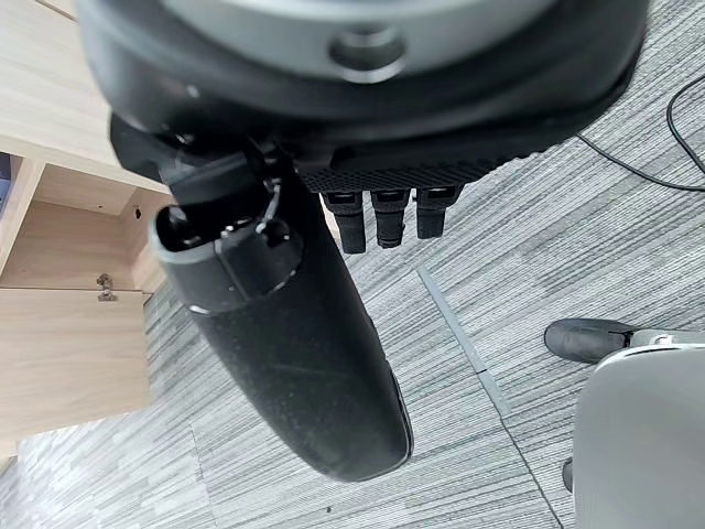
Prompt: How do pixel (x=412, y=369) and pixel (x=270, y=389) compare, which is closer to the camera? Use a full sentence.
Response: In the depth comparison of pixel (x=412, y=369) and pixel (x=270, y=389), the closer one is pixel (x=270, y=389).

Prompt: How do pixel (x=400, y=162) and pixel (x=491, y=423) compare, which is closer to the camera? Use a full sentence.
Response: In the depth comparison of pixel (x=400, y=162) and pixel (x=491, y=423), the closer one is pixel (x=400, y=162).

Prompt: Measure pixel (x=400, y=162) to pixel (x=412, y=369), straight line. Use a full sentence.
Response: The Euclidean distance from pixel (x=400, y=162) to pixel (x=412, y=369) measures 640 millimeters.

Prompt: camera to pixel (x=480, y=497) distance pls
Use a full sentence.
Response: Along the camera's viewing axis, pixel (x=480, y=497) is 577 millimeters out.

Prompt: Find the distance between pixel (x=576, y=176) and the camera. Use a full sentence.
Response: Looking through the camera, pixel (x=576, y=176) is about 529 millimeters away.

Prompt: Estimate depth: pixel (x=490, y=259). Use a full sentence.
Response: The distance between the camera and pixel (x=490, y=259) comes out to 588 millimeters.

Prompt: Please determine how far apart pixel (x=576, y=176) and pixel (x=490, y=259) are. Use a full sentence.
Response: The direct distance between pixel (x=576, y=176) and pixel (x=490, y=259) works out to 179 millimeters.

Prompt: Please estimate how far pixel (x=491, y=423) lies from pixel (x=270, y=389). Use a full sentence.
Response: Taking depth into account, pixel (x=491, y=423) and pixel (x=270, y=389) are 615 millimeters apart.

